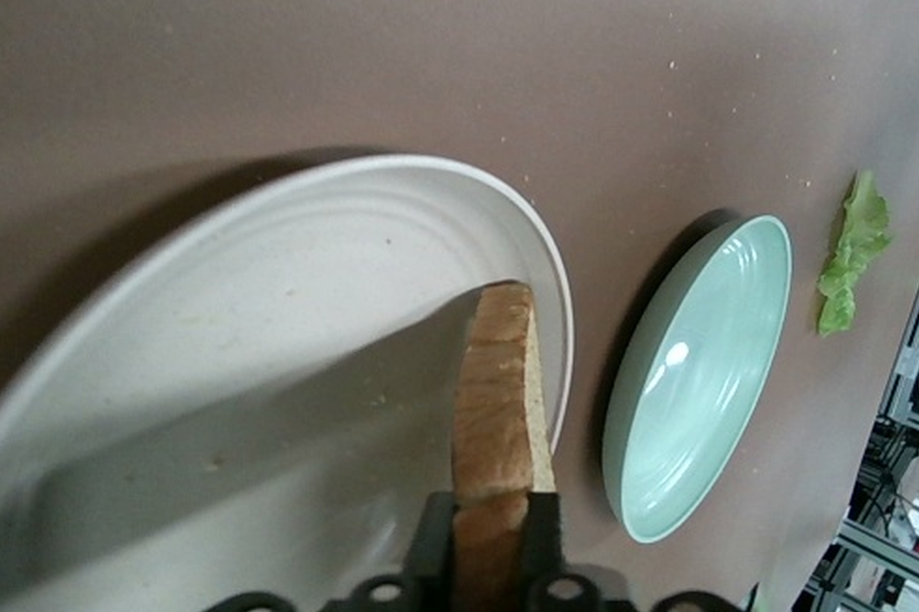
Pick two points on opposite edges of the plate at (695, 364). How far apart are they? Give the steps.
True size ≈ 19.4 cm
Opposite edges: (625, 529), (759, 217)
Size in the image = √((759 − 625)² + (529 − 217)²) = 340 px
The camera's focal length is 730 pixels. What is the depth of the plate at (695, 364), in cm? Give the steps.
Distance = focal length × true size / size in the image = 730 × 19.4 / 340 = 41.7 cm
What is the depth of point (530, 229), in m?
0.243
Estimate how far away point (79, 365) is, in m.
0.148
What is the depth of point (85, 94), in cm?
14.1
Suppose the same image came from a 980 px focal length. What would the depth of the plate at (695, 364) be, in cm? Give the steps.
Distance = focal length × true size / size in the image = 980 × 19.4 / 340 = 55.9 cm
